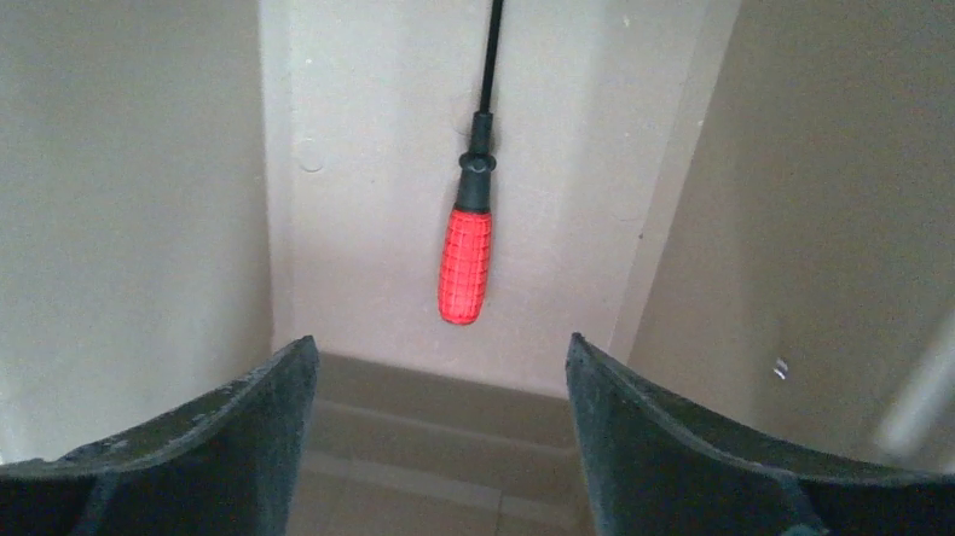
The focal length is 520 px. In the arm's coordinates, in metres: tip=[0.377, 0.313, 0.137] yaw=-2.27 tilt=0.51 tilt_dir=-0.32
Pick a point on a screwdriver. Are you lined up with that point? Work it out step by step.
Screwdriver: at (466, 260)
Going straight down, the gripper lands at: (485, 241)
Offset right in the picture ~ -0.008 m
Offset up in the picture ~ -0.009 m
Picture right, in the arm's axes = (cos(yaw), sin(yaw)) = (cos(-2.27), sin(-2.27)) = (-0.644, -0.765)
Picture up, in the arm's axes = (-sin(yaw), cos(yaw)) = (0.765, -0.644)
Move = offset right * picture right + offset up * picture up = -0.008 * (-0.644, -0.765) + (-0.009) * (0.765, -0.644) = (-0.002, 0.012) m
Target = tip + move = (0.377, 0.313) + (-0.002, 0.012) = (0.375, 0.325) m
Length of the move = sqrt((-0.002)**2 + 0.012**2) = 0.012 m
Lined up (within 0.02 m)? 0.012 < 0.02, so yes
